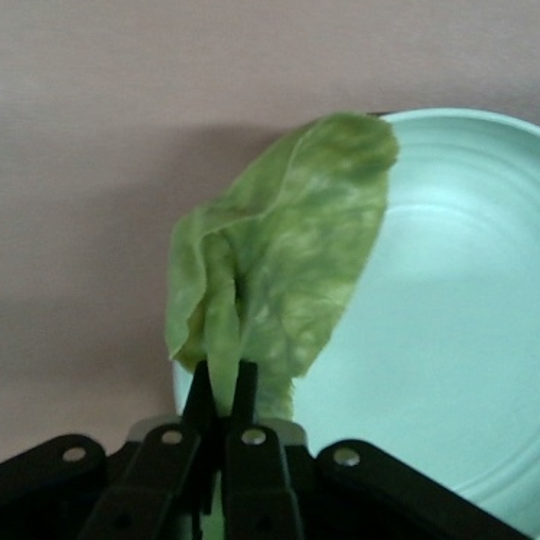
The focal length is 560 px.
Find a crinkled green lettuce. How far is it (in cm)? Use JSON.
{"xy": [267, 257], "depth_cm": 15.4}
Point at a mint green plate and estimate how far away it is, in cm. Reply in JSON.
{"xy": [493, 355], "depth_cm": 23.6}
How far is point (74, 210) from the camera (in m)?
0.218
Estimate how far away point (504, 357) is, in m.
0.237
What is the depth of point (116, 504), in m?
0.089
